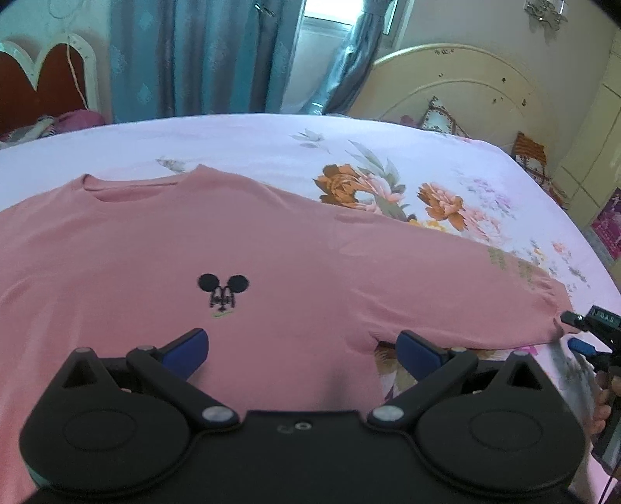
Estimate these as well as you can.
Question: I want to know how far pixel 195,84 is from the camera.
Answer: Approx. 1040 millimeters.

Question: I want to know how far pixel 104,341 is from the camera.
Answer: Approx. 187 millimeters.

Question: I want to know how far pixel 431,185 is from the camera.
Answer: Approx. 450 millimeters.

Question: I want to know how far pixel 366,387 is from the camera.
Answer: Approx. 215 millimeters.

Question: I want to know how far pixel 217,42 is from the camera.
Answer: Approx. 909 millimeters.

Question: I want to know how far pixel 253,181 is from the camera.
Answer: Approx. 353 millimeters.

